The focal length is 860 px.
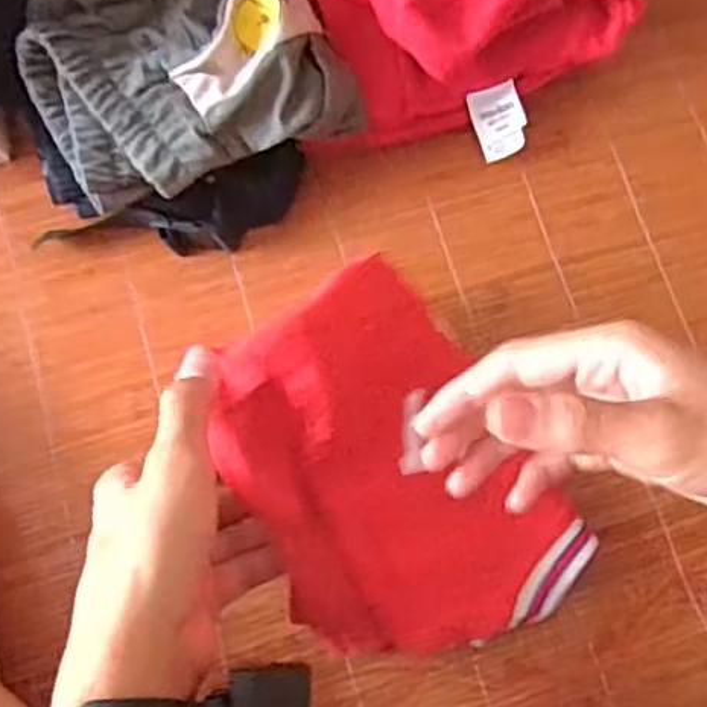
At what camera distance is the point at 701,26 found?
1.895ft

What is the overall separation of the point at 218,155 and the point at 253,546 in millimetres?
202

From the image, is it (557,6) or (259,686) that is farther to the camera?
(557,6)

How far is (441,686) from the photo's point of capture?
418 millimetres

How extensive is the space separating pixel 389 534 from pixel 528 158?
0.835ft

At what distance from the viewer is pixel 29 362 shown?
1.662 feet

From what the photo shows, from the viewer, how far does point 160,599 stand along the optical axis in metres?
0.322

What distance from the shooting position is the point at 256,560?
0.422m

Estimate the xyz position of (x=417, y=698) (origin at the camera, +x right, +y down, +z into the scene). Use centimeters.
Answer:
(3.2, 17.3, 41.6)

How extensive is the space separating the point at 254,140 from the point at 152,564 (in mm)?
241

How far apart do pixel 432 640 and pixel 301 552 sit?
78mm

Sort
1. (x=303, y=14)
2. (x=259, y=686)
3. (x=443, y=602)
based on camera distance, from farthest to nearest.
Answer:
1. (x=303, y=14)
2. (x=443, y=602)
3. (x=259, y=686)

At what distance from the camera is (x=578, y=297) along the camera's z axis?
0.499m

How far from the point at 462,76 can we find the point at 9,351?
0.300 metres

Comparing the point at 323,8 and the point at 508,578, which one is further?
the point at 323,8

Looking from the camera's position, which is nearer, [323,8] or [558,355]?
[558,355]

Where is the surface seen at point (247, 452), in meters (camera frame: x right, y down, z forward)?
(-0.046, 0.044, 0.386)

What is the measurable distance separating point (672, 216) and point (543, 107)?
0.104 metres

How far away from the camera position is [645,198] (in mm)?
525

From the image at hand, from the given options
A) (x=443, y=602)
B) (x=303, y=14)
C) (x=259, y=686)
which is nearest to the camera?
(x=259, y=686)

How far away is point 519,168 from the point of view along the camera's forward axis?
526 millimetres

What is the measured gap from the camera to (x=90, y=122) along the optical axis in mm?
484

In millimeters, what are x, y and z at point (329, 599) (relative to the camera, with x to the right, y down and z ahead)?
(-11, 115, 397)
